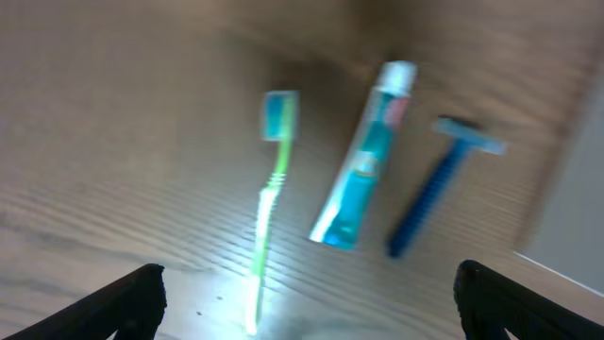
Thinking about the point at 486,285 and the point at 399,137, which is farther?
the point at 399,137

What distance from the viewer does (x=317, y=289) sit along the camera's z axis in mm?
248

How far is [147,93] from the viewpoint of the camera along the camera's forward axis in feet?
0.770

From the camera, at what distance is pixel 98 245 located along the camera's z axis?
243 millimetres

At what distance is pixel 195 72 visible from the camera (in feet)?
0.767

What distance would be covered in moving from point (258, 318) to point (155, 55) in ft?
0.733

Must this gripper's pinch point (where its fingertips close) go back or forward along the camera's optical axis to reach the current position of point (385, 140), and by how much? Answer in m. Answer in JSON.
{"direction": "forward", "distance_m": 0.126}

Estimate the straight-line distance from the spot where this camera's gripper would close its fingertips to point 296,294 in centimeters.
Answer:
16.7

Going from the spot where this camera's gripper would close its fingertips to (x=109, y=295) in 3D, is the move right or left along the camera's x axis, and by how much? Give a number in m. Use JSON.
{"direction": "left", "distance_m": 0.047}

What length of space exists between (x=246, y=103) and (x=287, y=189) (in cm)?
7.3

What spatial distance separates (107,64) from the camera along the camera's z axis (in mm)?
233

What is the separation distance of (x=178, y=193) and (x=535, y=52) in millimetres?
299

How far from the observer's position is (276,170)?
0.787ft

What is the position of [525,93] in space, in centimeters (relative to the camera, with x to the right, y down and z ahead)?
(17.4, -6.1, 23.8)

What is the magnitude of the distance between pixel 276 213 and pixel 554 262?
230 millimetres

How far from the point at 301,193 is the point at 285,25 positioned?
129mm

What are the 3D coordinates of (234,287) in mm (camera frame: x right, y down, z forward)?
(-56, 94, 247)

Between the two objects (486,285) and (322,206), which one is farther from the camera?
(322,206)

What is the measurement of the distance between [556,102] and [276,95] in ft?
0.722

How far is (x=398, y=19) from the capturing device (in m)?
0.232

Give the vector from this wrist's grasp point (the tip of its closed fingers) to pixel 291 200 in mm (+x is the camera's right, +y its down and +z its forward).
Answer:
(-9, -10, 147)

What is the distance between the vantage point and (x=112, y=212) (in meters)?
0.241

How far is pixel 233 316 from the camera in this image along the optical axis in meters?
0.249

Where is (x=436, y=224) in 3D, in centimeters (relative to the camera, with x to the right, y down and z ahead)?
(10.7, 4.3, 24.5)

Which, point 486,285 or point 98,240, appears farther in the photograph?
point 98,240
